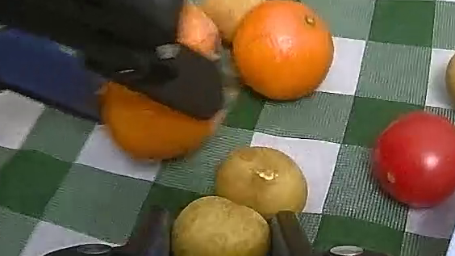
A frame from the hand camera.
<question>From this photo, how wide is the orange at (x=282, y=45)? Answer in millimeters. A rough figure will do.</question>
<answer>39</answer>
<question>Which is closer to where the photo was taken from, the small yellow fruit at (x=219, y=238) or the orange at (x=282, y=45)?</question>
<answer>small yellow fruit</answer>
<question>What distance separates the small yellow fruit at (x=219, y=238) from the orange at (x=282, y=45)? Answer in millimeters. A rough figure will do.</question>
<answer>106</answer>
